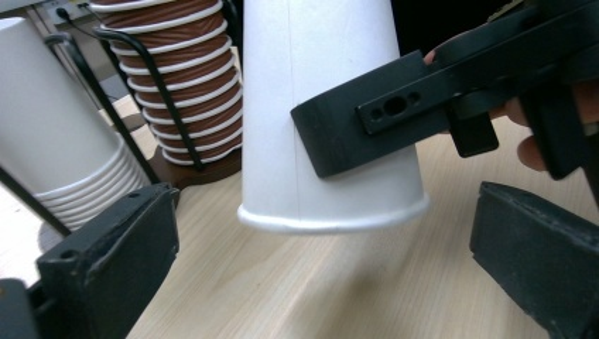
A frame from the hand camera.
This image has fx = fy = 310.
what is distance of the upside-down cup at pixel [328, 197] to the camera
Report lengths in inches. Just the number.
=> 3.8
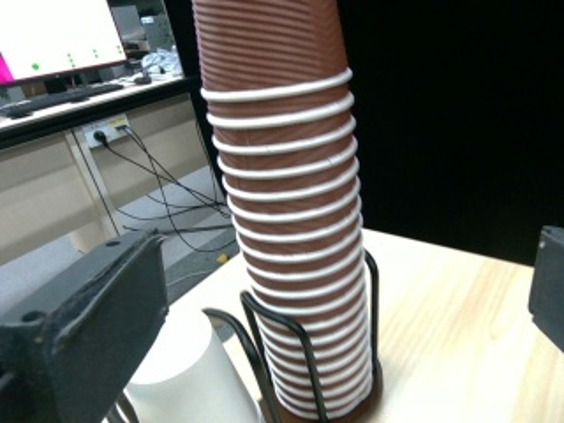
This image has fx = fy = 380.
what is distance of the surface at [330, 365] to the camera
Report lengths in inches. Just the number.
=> 10.8
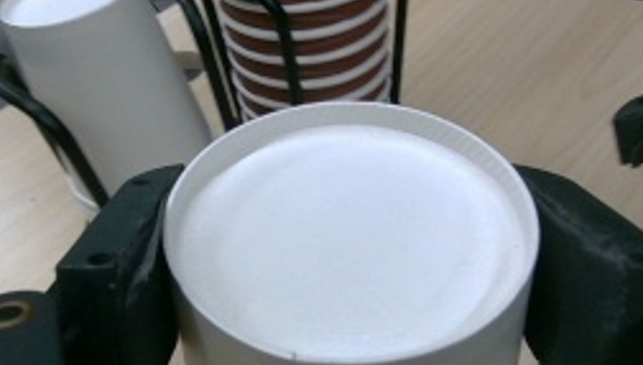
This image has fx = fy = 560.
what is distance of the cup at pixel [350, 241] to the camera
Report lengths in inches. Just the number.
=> 3.3
